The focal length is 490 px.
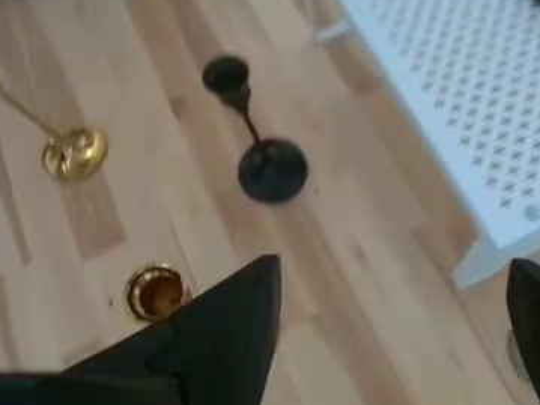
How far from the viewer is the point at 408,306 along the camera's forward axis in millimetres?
422

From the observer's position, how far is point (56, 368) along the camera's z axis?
1.532 ft

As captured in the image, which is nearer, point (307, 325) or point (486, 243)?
point (486, 243)

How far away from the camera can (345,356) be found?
0.42m

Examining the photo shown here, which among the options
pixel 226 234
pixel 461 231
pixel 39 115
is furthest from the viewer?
pixel 39 115

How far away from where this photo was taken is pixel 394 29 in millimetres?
340

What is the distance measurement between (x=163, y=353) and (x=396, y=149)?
1.429 ft

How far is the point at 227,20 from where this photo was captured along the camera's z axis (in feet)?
1.87

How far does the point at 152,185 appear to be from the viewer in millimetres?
513

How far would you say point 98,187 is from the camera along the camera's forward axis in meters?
0.52

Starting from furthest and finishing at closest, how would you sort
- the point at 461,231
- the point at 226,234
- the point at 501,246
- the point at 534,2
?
the point at 226,234, the point at 461,231, the point at 534,2, the point at 501,246

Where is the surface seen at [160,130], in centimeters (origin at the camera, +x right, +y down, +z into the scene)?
(-11.1, -7.6, 53.5)

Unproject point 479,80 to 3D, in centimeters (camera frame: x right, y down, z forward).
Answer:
(14.2, -8.3, 31.4)

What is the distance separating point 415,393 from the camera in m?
0.40

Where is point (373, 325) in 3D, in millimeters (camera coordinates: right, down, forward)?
(91, 108, 422)

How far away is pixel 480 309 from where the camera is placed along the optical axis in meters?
0.41

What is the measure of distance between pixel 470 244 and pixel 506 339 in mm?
87

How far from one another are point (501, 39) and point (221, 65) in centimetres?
19.6

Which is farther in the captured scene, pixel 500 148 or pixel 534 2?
pixel 534 2

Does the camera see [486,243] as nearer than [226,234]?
Yes

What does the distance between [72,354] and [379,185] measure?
31.5 cm

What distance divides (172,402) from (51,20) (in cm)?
65.5

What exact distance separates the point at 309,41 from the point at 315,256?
0.24 metres
